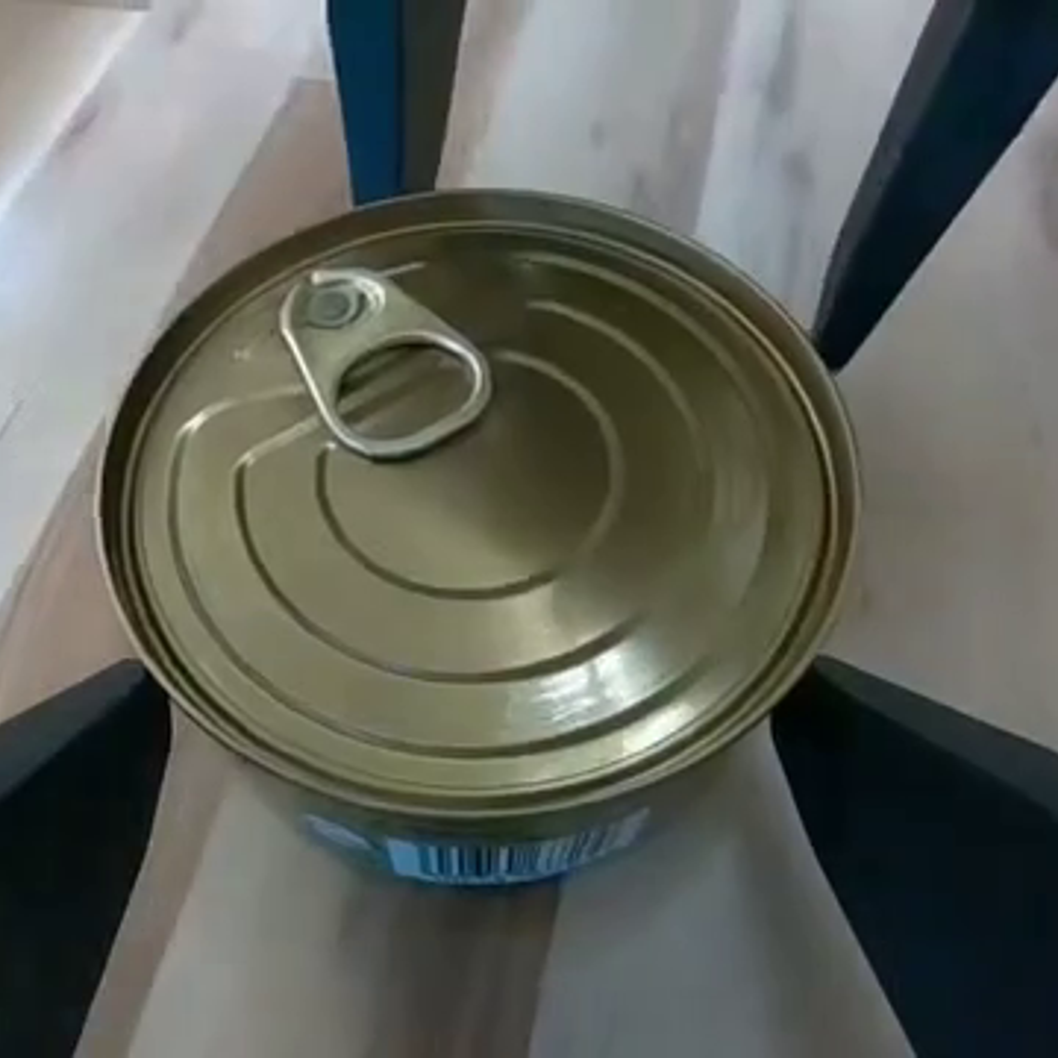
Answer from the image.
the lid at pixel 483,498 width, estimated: 7.6 centimeters
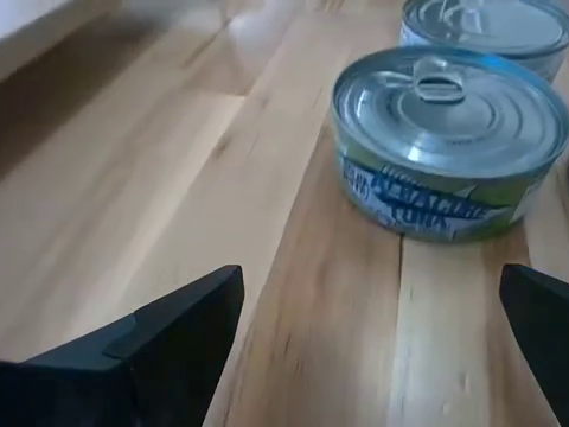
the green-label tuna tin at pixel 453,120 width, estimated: 7.4 centimeters
